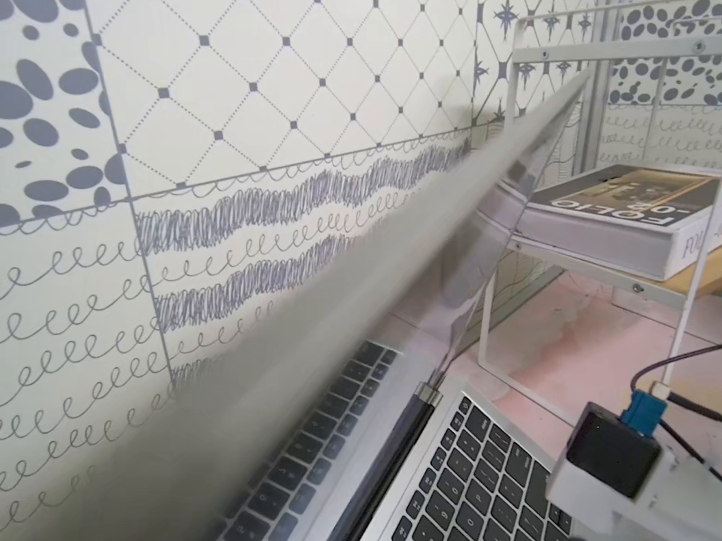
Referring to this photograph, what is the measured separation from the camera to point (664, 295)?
37.7cm

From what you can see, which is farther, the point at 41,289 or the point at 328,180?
the point at 328,180

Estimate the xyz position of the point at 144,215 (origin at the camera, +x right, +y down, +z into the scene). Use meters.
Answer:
(-0.143, -0.033, 0.308)

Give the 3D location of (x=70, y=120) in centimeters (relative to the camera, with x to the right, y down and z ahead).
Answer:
(-16.5, -7.9, 26.7)

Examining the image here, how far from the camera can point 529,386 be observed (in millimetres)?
539

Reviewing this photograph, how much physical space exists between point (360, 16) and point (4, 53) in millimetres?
265

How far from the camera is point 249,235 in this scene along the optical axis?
0.370 metres

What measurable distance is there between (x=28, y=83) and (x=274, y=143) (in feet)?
0.531

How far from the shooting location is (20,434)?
0.277 m

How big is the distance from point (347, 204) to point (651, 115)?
2.084 ft

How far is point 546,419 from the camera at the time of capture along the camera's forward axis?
1.589 ft

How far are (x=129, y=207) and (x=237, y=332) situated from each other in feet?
0.420

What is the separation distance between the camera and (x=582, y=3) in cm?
74.7

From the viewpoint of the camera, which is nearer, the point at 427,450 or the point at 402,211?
the point at 427,450

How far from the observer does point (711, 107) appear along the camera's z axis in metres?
0.740

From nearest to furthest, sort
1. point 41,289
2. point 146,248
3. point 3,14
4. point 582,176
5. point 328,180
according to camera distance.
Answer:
point 3,14 → point 41,289 → point 146,248 → point 328,180 → point 582,176

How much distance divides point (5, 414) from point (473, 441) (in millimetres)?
294

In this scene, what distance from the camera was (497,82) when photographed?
1.977 ft

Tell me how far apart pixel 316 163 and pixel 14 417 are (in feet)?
0.903

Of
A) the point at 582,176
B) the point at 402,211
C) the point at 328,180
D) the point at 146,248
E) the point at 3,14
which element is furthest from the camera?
the point at 582,176

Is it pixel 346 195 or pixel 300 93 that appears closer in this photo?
pixel 300 93

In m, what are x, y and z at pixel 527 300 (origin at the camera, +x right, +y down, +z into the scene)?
(0.268, 0.047, 0.742)

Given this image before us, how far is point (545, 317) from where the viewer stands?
27.10 inches
